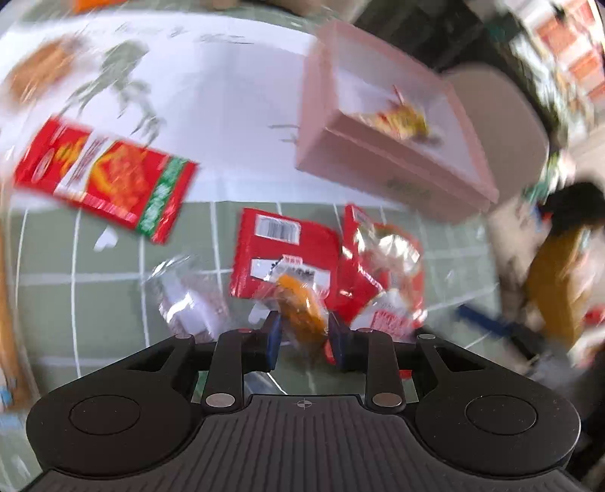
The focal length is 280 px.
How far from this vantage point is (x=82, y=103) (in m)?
0.16

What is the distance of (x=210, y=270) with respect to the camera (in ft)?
0.55

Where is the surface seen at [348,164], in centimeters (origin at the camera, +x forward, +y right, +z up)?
(20.9, 3.5, 6.6)

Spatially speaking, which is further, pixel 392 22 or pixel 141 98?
pixel 392 22

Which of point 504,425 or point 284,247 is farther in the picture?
point 284,247

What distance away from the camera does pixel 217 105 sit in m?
0.21

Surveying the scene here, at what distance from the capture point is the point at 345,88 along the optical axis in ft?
0.97

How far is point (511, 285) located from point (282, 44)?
226.5 centimetres

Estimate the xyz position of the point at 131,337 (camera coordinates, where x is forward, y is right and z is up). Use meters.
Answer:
(0.133, -0.097, -0.049)

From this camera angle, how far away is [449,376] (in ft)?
0.21

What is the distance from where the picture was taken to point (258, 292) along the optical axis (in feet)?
0.56

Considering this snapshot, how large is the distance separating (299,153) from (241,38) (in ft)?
0.64

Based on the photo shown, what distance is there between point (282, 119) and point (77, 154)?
0.17m

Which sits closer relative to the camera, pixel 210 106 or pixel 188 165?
pixel 188 165

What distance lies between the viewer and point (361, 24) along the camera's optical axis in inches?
93.60

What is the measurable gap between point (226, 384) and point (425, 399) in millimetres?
51

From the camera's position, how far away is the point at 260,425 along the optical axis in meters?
0.05
